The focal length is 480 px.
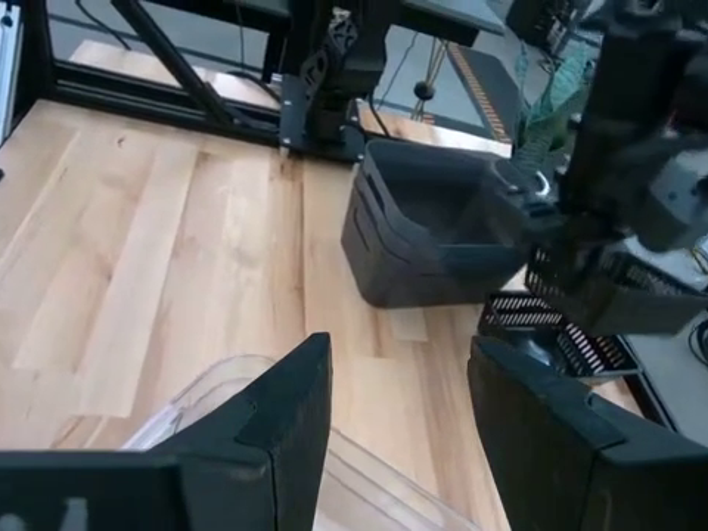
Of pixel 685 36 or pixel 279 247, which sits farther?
pixel 279 247

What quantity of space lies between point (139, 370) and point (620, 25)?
1.426 feet

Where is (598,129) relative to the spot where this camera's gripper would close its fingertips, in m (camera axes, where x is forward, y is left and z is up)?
(0.219, -0.157, 0.115)

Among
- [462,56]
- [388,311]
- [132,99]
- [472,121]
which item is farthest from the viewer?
[462,56]

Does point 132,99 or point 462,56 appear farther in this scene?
point 462,56

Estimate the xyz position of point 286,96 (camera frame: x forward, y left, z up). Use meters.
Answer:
(0.742, 0.103, 0.261)

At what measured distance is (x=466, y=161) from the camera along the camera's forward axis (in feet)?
1.95

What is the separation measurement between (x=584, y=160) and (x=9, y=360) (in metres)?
0.46

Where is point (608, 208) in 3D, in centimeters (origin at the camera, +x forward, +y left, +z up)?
(34.9, -18.9, 4.2)

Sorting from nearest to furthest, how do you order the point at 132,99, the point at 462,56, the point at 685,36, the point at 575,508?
the point at 575,508, the point at 685,36, the point at 132,99, the point at 462,56

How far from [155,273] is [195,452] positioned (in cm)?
45.0

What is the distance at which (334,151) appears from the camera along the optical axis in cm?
68.6

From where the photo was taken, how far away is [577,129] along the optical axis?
1.140 feet

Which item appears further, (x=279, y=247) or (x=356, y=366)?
(x=279, y=247)

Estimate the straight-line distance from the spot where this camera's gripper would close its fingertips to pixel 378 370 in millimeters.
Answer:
371

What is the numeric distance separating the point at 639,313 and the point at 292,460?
399 millimetres

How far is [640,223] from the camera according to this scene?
334 mm

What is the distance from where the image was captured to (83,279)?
17.43 inches

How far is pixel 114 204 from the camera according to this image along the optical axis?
1.701 feet

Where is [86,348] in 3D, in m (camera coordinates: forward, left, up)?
(0.398, 0.222, -0.069)

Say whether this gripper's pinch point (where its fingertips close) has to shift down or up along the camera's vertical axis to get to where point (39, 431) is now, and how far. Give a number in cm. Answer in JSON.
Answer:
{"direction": "down", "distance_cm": 10.0}

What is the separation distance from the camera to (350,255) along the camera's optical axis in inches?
21.83

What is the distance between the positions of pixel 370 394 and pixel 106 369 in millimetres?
228

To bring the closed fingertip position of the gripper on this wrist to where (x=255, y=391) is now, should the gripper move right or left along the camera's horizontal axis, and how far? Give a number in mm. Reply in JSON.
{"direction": "left", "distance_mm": 28}

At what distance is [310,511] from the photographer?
0.270ft

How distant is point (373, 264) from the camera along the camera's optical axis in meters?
0.50

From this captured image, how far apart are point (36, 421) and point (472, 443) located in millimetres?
361
